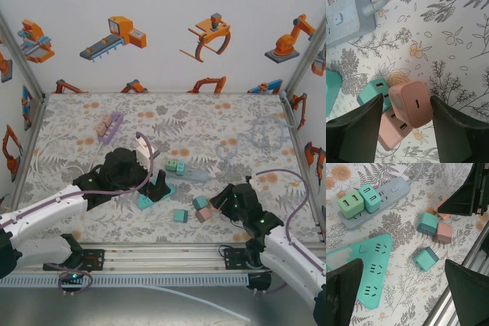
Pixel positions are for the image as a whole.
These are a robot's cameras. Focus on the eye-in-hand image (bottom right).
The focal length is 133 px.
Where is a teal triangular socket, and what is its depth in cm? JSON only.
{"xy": [367, 268], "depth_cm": 25.2}
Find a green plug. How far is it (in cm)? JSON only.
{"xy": [351, 203], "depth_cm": 22.7}
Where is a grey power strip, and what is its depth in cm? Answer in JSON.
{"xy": [393, 192], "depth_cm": 30.1}
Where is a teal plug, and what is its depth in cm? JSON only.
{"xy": [372, 197], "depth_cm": 24.1}
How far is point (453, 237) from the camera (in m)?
0.360
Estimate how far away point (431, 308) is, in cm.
31.2
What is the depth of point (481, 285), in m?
0.077
